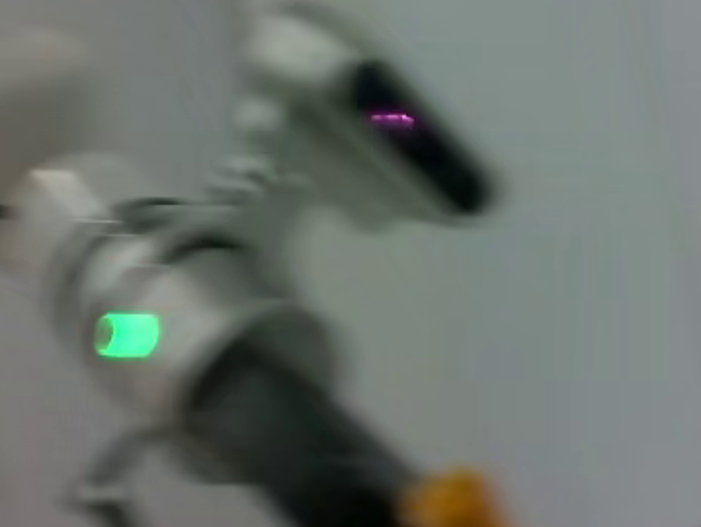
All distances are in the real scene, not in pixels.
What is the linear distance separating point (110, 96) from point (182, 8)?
0.122m

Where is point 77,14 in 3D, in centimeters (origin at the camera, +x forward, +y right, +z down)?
(127.3, -28.8, -26.4)

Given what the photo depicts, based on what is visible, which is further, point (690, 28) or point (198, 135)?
point (198, 135)

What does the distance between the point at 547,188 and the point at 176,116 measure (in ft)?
1.997

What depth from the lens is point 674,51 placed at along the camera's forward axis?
2.064ft

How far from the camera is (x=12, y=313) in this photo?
4.065ft

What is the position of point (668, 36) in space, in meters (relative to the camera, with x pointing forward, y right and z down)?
(0.632, 0.173, -0.124)

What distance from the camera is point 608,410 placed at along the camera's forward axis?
779 mm

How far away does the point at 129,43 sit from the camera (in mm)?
1281

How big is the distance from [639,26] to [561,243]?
17.8 cm

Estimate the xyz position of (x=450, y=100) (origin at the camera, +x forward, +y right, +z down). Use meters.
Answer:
(0.881, 0.075, -0.123)

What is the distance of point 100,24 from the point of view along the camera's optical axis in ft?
4.189

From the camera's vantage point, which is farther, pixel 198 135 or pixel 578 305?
pixel 198 135

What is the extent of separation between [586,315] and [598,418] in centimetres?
7.3

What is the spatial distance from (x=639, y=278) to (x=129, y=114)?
0.726 metres

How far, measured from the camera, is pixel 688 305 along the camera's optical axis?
670mm

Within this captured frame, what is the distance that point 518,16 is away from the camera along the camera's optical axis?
770 mm

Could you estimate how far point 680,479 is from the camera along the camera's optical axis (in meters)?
0.720

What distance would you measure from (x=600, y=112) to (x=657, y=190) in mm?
66

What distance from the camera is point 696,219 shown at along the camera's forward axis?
2.120ft
